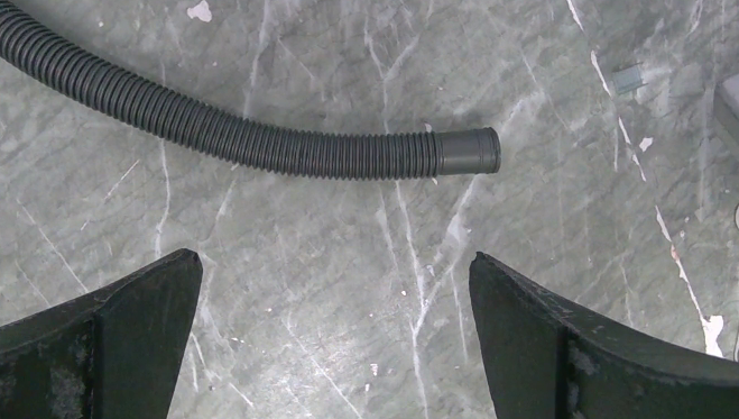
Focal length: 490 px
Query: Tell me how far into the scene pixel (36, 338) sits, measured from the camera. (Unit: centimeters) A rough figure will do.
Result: 8cm
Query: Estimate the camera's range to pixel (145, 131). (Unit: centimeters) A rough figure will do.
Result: 26cm
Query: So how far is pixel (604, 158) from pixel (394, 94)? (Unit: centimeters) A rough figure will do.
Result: 13cm
